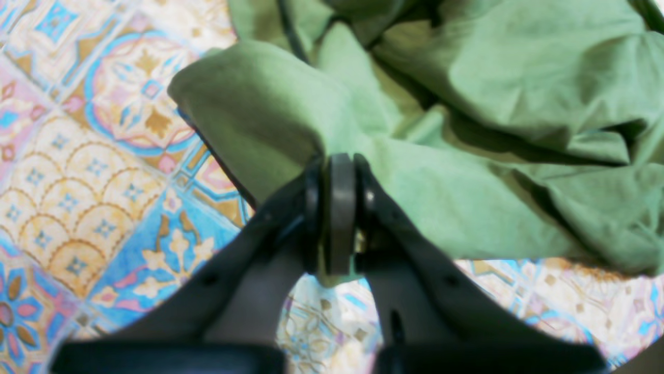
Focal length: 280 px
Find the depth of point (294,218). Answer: 0.086 m
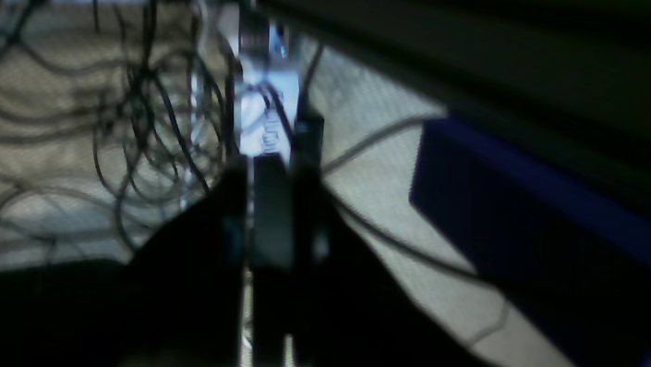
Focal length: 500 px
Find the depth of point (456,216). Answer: 0.196 m
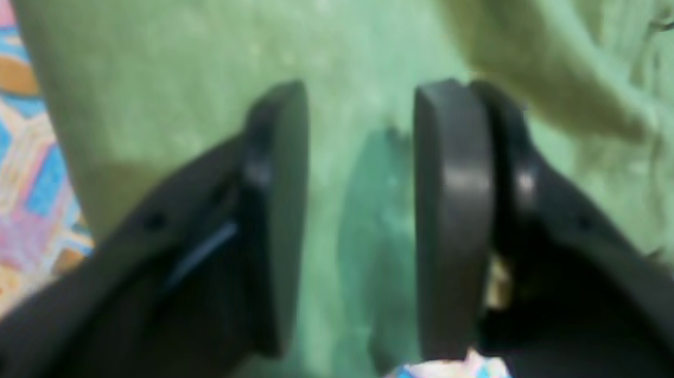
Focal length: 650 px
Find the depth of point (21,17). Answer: 0.146 m
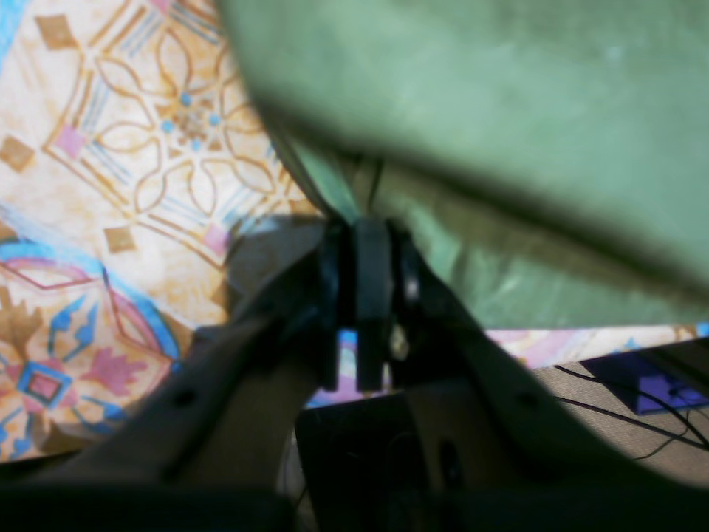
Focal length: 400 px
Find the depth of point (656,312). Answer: 0.118 m
